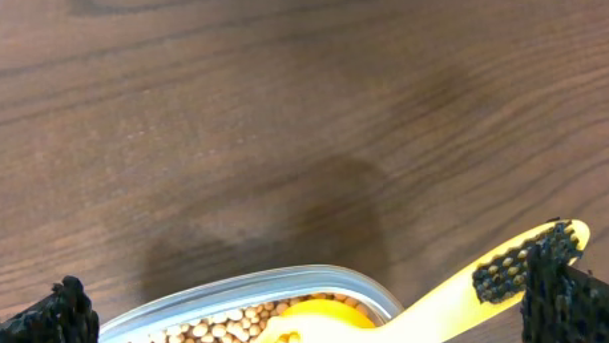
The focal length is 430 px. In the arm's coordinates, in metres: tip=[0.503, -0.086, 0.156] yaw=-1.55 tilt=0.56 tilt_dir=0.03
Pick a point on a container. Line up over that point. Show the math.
Container: at (273, 285)
Spot straight below the gripper: (296, 265)
Gap right in the image ≈ -0.009 m
Gap up in the image ≈ -0.008 m
Image right, in the arm's axes = (cos(yaw), sin(yaw)) = (cos(-1.55), sin(-1.55)) = (0.021, -1.000)
Image up, in the arm's axes = (-sin(yaw), cos(yaw)) = (1.000, 0.021)
Move = gap right × image right + gap up × image up = -0.009 × (0.021, -1.000) + (-0.008) × (1.000, 0.021) = (-0.008, 0.009) m
Target = tip + move = (0.503, -0.086) + (-0.008, 0.009) = (0.495, -0.077) m
Distance to move = √((-0.008)² + 0.009²) = 0.012 m
Lined up to begin with (within 0.02 m)? 0.012 < 0.02, so yes
